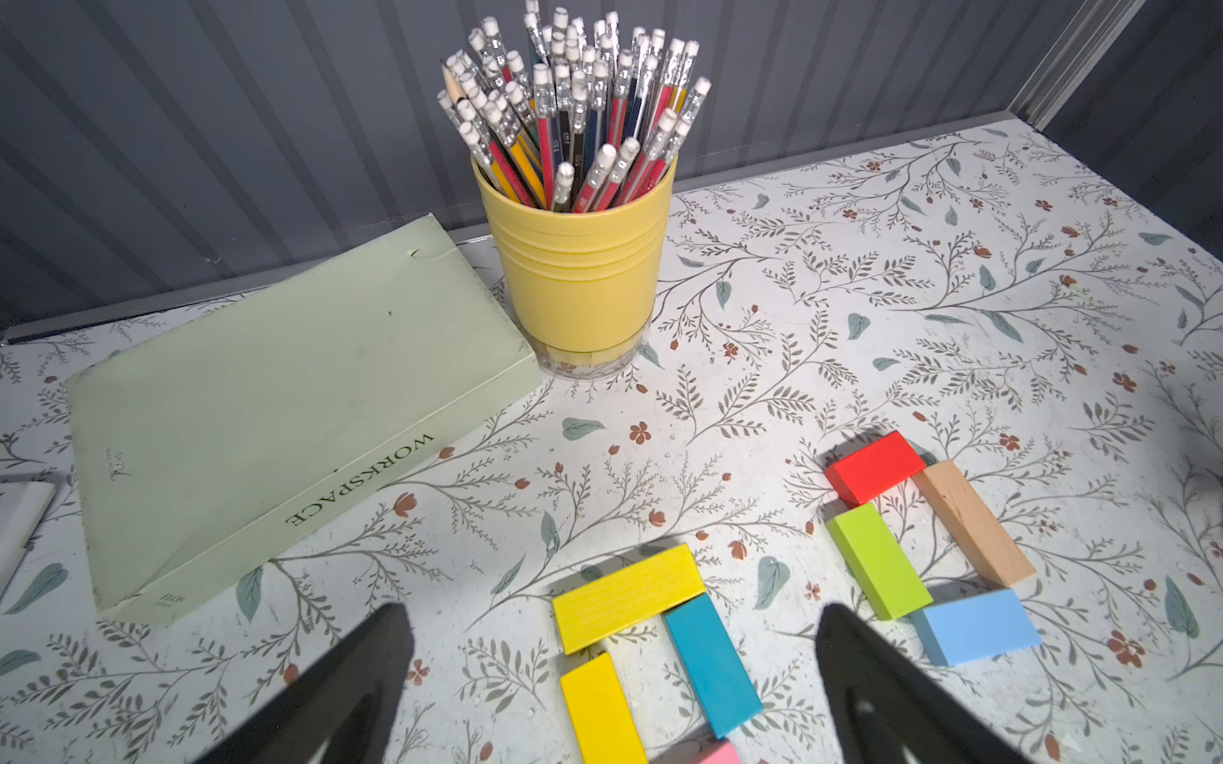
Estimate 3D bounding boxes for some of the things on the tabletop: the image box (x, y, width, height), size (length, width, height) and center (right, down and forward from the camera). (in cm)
- light green box: [67, 216, 473, 407]; [26.6, 17.7, 4.5]; [-21.2, 0.5, 31.5] cm
- red wooden block: [825, 432, 101, 76]; [6.2, 2.9, 1.5]; [18.4, 6.0, 30.3] cm

